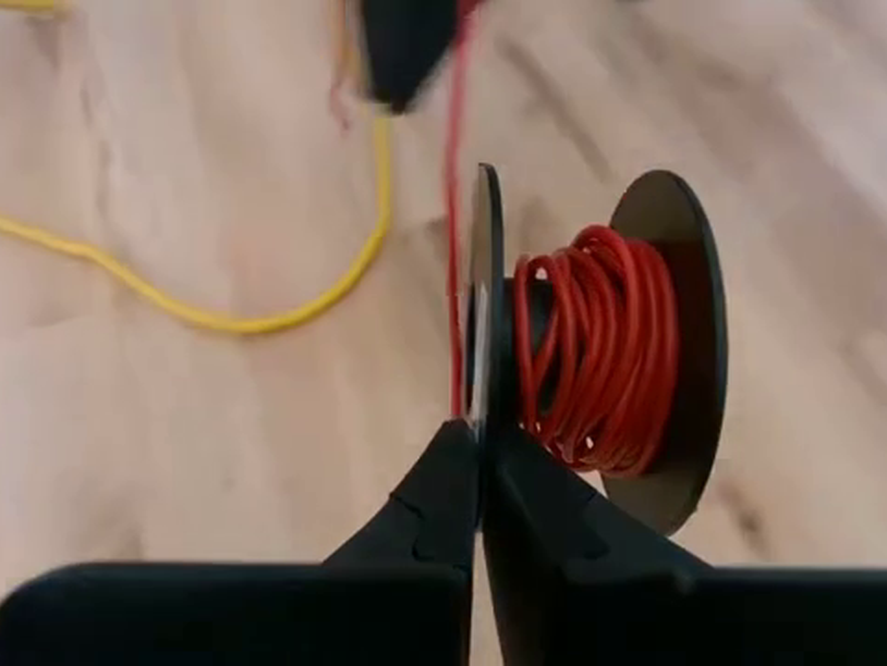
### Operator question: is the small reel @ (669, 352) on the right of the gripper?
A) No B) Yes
B

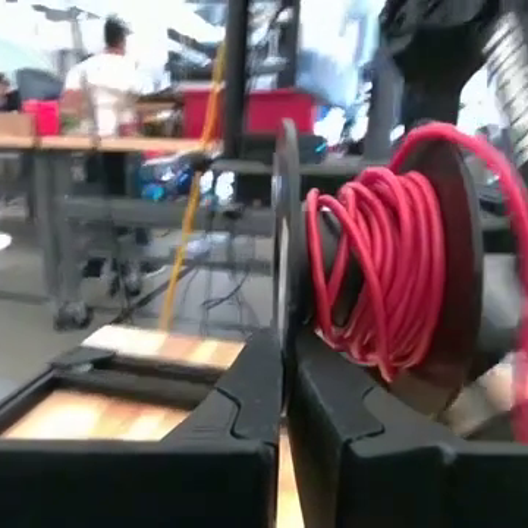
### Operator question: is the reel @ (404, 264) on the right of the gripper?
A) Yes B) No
A

